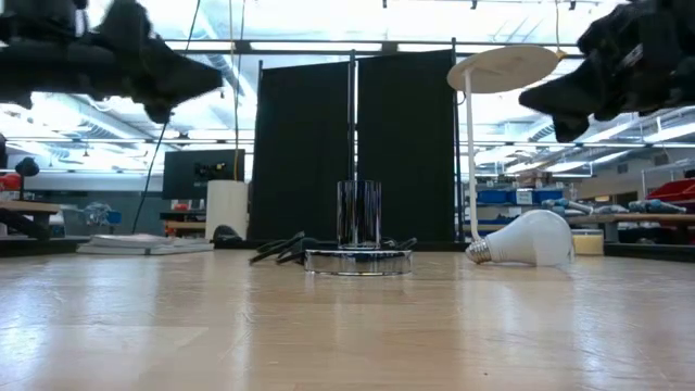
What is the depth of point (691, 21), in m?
0.369
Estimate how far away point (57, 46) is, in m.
0.374
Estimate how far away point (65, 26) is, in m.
0.400
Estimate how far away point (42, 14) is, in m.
0.372
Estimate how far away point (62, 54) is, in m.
0.373
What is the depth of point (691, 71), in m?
0.360
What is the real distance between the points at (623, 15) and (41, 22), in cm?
61.3
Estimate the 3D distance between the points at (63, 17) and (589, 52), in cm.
60.0
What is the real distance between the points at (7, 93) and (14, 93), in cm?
0.6
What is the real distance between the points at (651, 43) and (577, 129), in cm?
14.9
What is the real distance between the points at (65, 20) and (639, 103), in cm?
62.7
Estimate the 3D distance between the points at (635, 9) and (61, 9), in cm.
60.9
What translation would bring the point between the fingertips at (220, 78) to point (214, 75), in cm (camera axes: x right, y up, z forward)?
-0.1, -0.2, -1.9
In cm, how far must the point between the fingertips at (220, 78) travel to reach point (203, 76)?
3.0
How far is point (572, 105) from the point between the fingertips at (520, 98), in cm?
5.3
